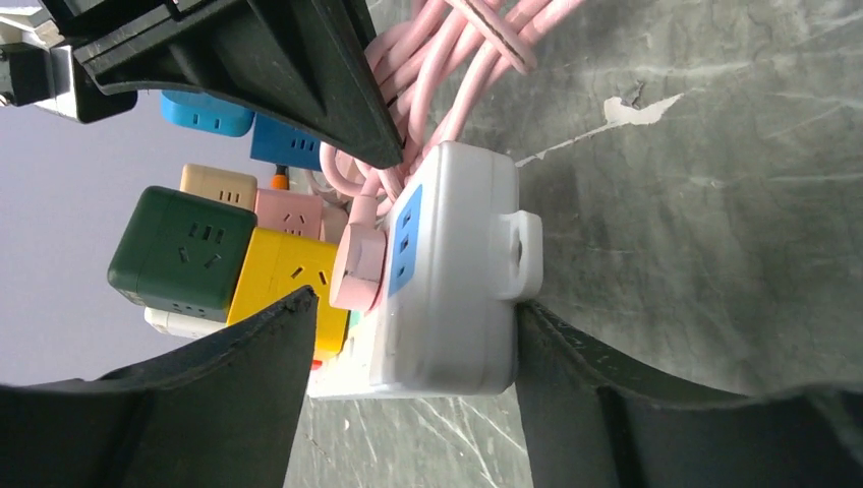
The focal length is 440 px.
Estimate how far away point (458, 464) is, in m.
0.252
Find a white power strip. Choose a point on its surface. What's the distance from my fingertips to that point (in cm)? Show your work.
Where the fingertips would meet: at (412, 298), depth ≈ 14.9 cm
White power strip: at (429, 346), depth ≈ 12.1 cm
Forward = object depth − fingertip depth = 12.1 − 14.9 = -2.8 cm
Right of the fingertips ≈ 0.6 cm
Down from the fingertips ≈ 1.0 cm
Straight-line distance = √(forward² + right² + down²) = √((-2.8)² + 0.6² + 1.0²) = 3.0 cm
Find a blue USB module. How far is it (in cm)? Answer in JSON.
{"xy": [192, 111], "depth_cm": 30.2}
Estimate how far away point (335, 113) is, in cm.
17.7
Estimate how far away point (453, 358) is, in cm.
12.1
